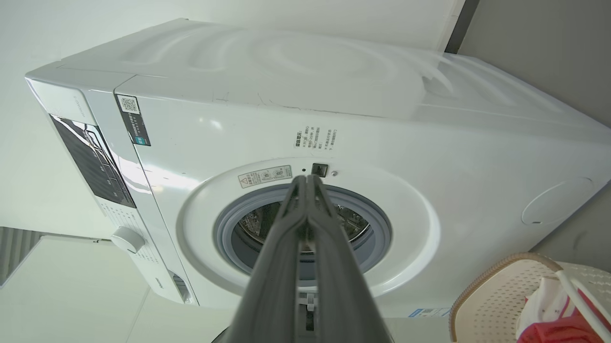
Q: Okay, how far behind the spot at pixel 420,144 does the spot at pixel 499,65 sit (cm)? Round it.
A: 31
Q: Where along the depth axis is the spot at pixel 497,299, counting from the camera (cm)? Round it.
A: 46
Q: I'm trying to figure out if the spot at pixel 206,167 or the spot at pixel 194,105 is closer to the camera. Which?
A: spot at pixel 194,105
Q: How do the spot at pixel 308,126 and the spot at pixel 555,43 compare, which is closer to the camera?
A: spot at pixel 308,126
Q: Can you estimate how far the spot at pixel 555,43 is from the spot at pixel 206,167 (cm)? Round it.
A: 72
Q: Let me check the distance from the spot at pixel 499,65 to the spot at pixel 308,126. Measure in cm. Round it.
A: 65
